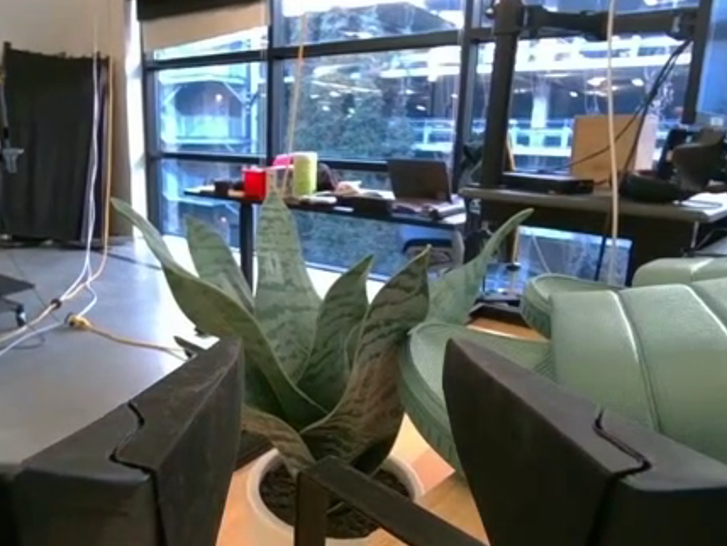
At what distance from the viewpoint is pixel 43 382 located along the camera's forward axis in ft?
6.646

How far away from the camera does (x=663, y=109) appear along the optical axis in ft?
3.701

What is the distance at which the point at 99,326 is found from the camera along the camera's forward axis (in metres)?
2.639

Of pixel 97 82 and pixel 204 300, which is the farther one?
pixel 97 82

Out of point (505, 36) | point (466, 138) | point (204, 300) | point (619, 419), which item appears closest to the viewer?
point (619, 419)

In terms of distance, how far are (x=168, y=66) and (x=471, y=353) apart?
14.555 ft

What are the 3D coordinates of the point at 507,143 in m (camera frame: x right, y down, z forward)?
(0.304, -0.279, 1.217)

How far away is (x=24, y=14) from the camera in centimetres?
348.9

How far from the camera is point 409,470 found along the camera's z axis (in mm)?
337

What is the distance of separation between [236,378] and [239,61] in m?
3.998

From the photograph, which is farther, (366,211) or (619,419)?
(366,211)

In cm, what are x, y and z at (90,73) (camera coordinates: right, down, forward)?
(-196.2, -143.7, 371.8)

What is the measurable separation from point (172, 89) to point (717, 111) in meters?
3.846

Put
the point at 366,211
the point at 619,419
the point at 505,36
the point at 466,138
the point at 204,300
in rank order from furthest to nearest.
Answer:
the point at 466,138
the point at 366,211
the point at 505,36
the point at 204,300
the point at 619,419

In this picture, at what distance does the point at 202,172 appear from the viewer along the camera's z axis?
4048 mm

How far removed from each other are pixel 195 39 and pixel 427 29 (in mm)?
1708

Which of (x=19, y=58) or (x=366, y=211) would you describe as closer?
(x=366, y=211)

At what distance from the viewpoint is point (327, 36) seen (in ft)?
11.427

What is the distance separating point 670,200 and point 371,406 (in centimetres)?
95.2

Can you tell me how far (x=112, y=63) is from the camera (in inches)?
149.91

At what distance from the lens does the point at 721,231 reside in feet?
3.445

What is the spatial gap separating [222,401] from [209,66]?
4177 millimetres

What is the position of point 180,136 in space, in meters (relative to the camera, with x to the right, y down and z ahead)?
(-1.403, -1.046, 4.055)
